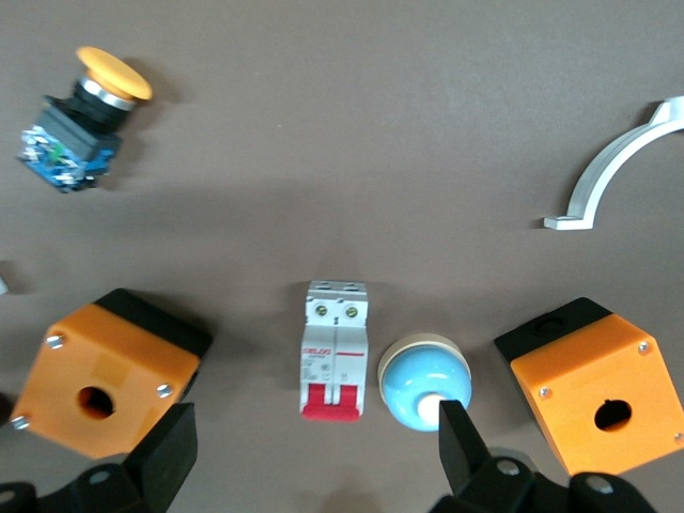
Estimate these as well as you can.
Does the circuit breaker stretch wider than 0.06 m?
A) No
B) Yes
A
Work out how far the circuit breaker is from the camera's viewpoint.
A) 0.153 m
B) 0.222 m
B
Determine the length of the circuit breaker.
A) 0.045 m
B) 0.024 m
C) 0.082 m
C
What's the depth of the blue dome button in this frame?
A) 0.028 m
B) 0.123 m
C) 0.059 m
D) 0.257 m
D
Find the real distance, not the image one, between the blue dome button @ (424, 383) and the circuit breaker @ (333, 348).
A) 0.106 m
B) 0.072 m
B
